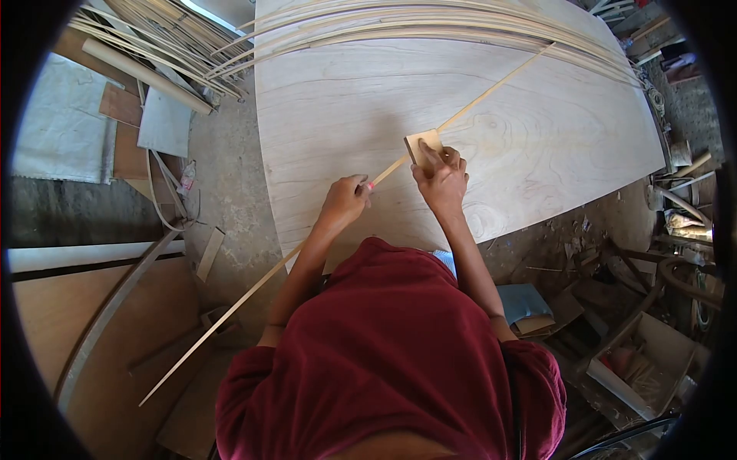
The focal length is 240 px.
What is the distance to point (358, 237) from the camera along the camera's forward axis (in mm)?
534

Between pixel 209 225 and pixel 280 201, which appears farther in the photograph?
pixel 209 225

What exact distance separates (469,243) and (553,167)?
509 millimetres

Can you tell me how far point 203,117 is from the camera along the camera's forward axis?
1.218 metres

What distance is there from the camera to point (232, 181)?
4.076 ft

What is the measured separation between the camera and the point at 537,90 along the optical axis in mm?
559

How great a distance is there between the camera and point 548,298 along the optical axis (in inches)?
46.61

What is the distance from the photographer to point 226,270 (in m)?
1.270

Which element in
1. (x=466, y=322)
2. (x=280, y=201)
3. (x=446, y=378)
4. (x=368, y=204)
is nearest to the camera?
(x=446, y=378)

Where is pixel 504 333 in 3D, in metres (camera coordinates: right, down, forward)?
(0.195, 0.161, 0.281)

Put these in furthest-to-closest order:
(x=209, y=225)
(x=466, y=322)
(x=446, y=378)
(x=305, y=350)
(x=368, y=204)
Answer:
1. (x=209, y=225)
2. (x=368, y=204)
3. (x=466, y=322)
4. (x=305, y=350)
5. (x=446, y=378)

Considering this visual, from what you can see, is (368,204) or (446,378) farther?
(368,204)

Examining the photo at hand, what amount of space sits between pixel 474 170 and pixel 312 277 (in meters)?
0.468

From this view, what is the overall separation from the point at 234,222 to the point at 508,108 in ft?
4.830

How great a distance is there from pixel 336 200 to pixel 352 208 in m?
0.028

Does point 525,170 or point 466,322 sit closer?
point 466,322

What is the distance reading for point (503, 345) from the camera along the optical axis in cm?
22.8

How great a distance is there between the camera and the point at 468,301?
0.252 m

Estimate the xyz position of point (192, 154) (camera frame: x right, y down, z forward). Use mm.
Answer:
(-1230, -478, 1228)

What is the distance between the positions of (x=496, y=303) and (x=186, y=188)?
5.708 ft

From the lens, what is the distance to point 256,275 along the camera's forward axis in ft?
4.244

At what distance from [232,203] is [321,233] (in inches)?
48.03

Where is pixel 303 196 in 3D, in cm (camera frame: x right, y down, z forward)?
(-15.7, -6.3, 52.9)
